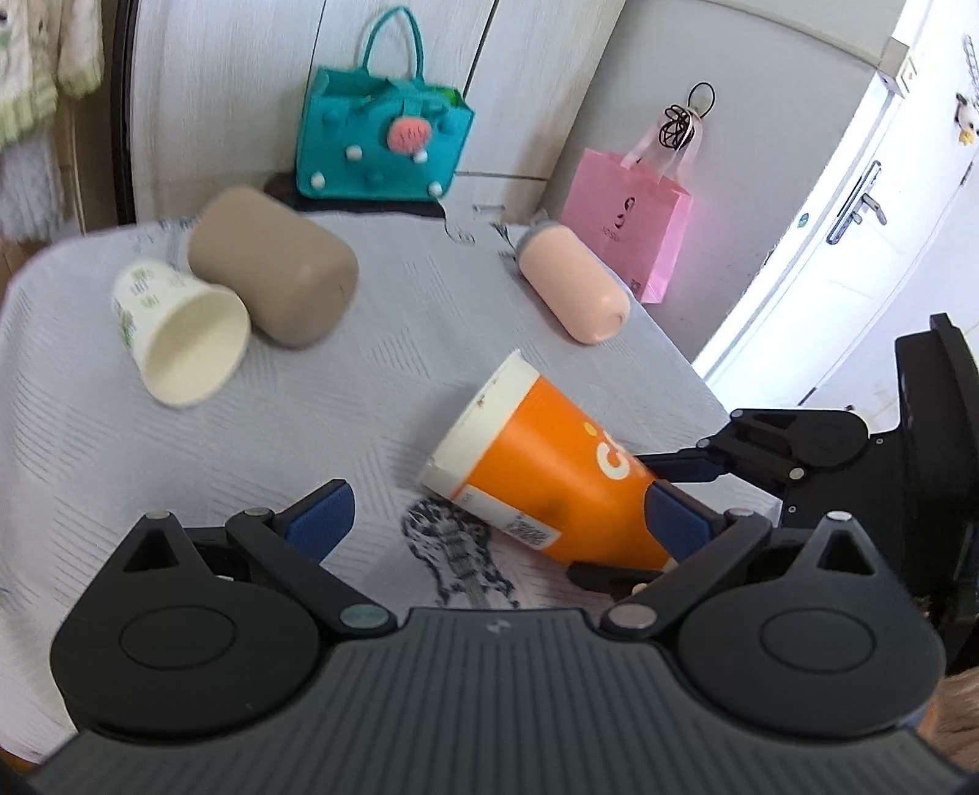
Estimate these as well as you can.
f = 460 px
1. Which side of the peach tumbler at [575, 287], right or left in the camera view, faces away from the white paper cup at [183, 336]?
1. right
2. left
1
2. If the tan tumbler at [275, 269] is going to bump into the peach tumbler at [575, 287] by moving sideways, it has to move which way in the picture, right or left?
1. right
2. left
1
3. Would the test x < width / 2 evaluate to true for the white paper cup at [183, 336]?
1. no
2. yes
2
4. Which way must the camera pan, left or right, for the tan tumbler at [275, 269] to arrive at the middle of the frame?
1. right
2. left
2
